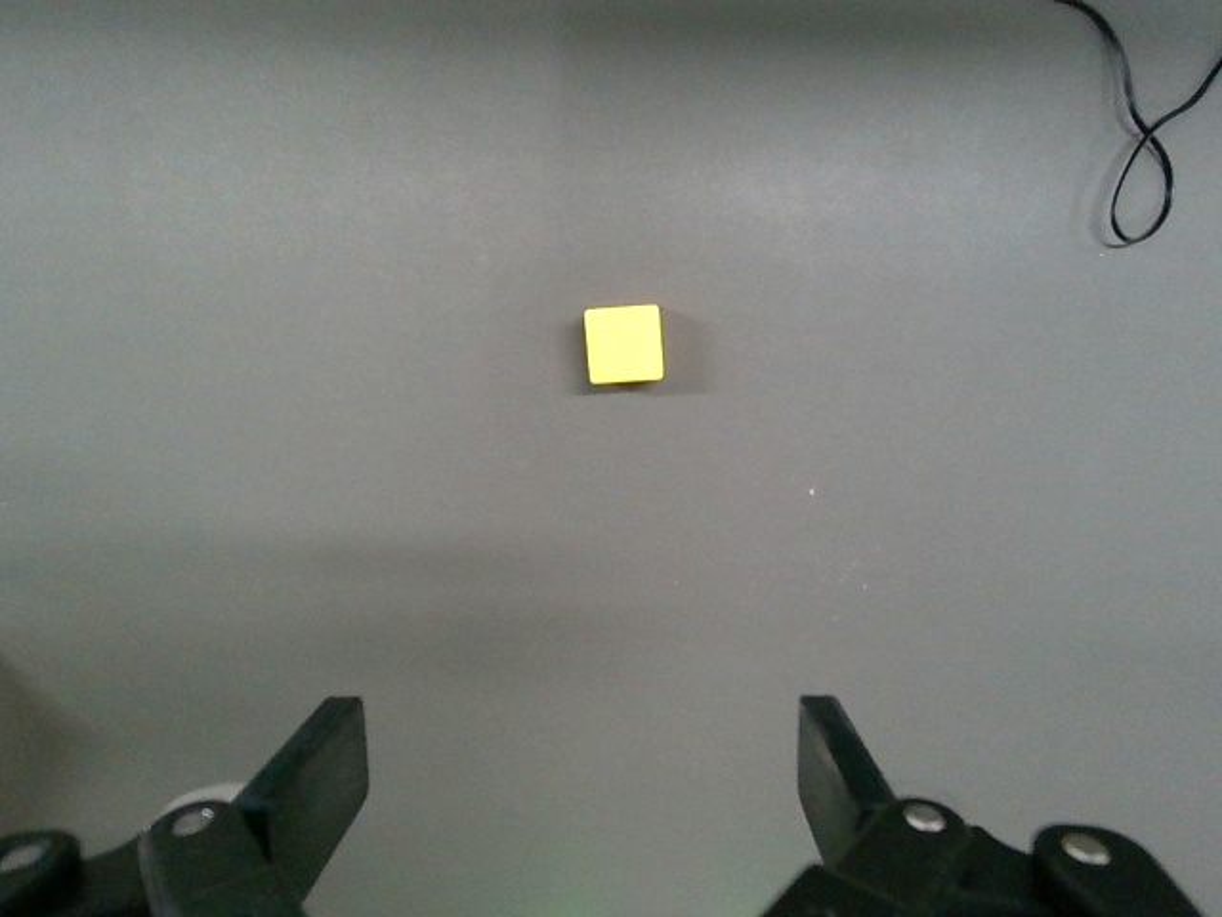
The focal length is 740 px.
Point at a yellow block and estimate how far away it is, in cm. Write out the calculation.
Position in the image: (621, 333)
Edge pixels: (621, 307), (627, 383)
Size in pixels = √((627 − 621)² + (383 − 307)²) = 76 px
Actual size ≈ 5.1 cm
Distance = focal length × actual size ÷ size in pixels = 740 × 5.1 ÷ 76 = 49.7 cm
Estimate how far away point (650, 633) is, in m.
0.58
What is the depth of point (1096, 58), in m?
0.49
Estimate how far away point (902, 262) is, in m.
0.52
